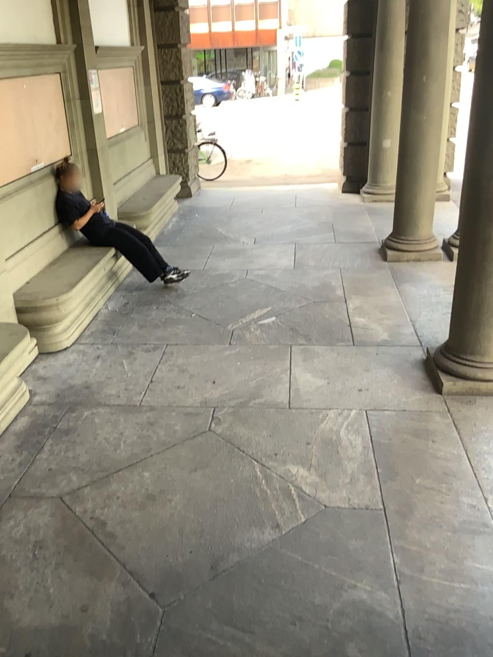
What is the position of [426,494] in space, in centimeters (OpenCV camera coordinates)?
(93, 86, 330)

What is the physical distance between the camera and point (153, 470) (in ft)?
11.6

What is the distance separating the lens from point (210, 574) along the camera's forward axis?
281cm

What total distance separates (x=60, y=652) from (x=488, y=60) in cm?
380

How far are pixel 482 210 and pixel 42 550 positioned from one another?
10.2 feet

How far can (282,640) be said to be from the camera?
8.11 ft

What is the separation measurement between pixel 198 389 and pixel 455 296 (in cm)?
182

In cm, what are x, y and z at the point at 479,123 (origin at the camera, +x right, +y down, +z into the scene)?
(136, -120, 378)

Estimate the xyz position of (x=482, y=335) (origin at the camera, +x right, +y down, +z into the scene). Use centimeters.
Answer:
(152, 5, 413)

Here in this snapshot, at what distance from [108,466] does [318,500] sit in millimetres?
1196

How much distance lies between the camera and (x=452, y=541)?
2.97 metres

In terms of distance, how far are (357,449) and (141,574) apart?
1.48 m

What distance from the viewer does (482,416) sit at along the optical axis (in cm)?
399

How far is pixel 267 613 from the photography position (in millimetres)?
2601

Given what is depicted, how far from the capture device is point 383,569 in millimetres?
2824

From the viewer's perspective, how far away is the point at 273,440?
3816mm

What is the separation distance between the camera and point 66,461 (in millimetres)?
3650
